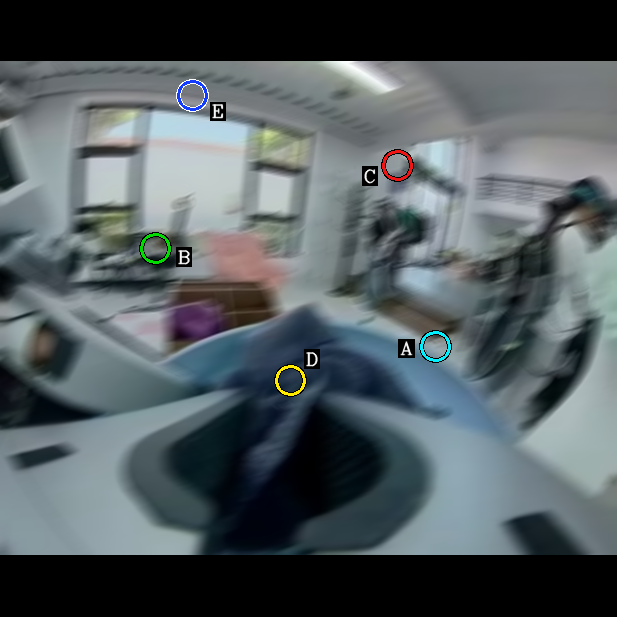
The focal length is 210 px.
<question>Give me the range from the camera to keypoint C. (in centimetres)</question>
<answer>368 cm, roughly.</answer>
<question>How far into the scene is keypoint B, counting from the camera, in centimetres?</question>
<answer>I'd say 200 cm.</answer>
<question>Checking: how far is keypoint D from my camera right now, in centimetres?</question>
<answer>9 cm, roughly.</answer>
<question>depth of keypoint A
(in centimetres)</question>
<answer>It's 215 cm away.</answer>
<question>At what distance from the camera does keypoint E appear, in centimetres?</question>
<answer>The depth is 178 cm.</answer>
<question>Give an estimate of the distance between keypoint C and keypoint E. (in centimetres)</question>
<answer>Best guess: 380 cm.</answer>
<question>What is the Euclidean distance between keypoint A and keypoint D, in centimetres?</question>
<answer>It comes to 249 cm.</answer>
